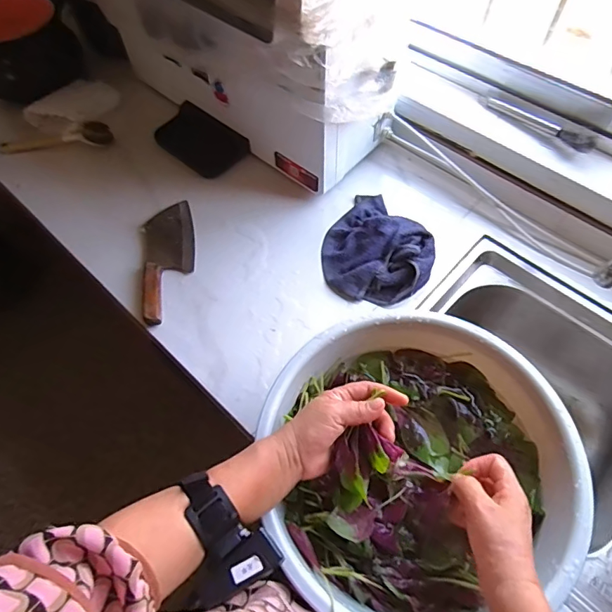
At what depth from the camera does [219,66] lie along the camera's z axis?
2.377 ft

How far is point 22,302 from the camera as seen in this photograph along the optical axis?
55.98 inches

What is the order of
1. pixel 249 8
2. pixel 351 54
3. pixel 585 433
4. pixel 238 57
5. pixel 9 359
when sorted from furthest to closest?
pixel 9 359 → pixel 585 433 → pixel 238 57 → pixel 351 54 → pixel 249 8

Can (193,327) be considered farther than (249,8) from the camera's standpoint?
Yes

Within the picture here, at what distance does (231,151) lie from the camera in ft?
2.805

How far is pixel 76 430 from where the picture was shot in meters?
1.434

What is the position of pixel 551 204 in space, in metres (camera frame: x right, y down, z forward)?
(0.401, -0.166, 0.741)

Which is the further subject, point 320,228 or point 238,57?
point 320,228

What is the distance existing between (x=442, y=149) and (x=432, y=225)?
145mm

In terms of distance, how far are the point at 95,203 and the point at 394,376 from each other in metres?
0.639

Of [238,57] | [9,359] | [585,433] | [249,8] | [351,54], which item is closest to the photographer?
[249,8]

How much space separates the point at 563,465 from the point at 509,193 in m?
0.468

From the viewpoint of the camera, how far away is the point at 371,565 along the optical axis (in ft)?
1.562

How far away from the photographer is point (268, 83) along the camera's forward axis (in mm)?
680

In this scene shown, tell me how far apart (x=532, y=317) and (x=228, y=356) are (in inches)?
21.25

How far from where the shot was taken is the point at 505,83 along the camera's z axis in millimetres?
778

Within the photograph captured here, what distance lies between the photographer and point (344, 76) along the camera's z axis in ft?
2.055

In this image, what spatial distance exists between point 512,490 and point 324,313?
1.161 ft

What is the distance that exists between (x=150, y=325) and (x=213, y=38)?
1.422ft

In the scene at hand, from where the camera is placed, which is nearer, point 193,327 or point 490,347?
point 490,347

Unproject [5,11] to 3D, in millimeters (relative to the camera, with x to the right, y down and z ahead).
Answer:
(-556, -545, 830)

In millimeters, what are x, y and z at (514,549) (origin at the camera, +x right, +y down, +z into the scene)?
(171, 199, 385)

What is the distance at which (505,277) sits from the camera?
0.751 metres
